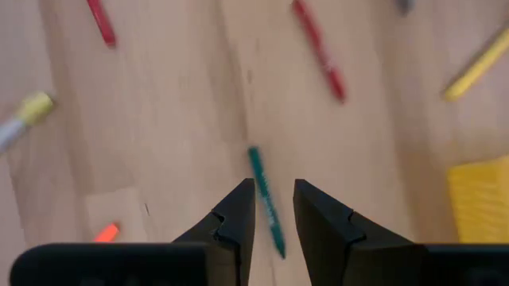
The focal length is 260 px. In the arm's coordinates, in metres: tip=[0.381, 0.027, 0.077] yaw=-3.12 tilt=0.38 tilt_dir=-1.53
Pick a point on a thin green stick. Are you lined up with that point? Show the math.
Thin green stick: pixel (264, 199)
Going straight down, the gripper lands at: (268, 171)
Error right in the picture ≈ -0.002 m
Error up in the picture ≈ -0.021 m
Picture right, in the arm's axes = (cos(yaw), sin(yaw)) = (cos(-3.12), sin(-3.12)) = (-1.000, -0.022)
Picture up, in the arm's axes = (-sin(yaw), cos(yaw)) = (0.022, -1.000)
Move = error right × picture right + error up × picture up = -0.002 × (-1.000, -0.022) + (-0.021) × (0.022, -1.000) = (0.002, 0.021) m
New position = tip + move = (0.381, 0.027) + (0.002, 0.021) = (0.383, 0.048) m
Length of the move = √(0.002² + 0.021²) = 0.021 m
Lined up (within 0.02 m)? 0.021 ≥ 0.02, so no
